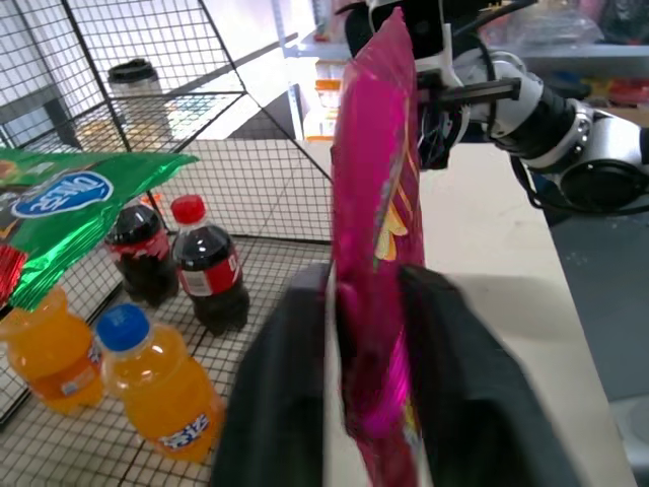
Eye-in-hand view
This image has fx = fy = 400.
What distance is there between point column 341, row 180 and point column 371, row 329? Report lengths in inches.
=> 1.3
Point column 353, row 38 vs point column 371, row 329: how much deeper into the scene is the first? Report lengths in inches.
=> 6.9
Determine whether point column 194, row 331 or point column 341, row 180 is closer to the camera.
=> point column 341, row 180
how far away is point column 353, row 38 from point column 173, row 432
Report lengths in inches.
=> 11.8
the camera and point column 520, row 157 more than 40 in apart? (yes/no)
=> no
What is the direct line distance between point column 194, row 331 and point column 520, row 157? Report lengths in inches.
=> 14.4
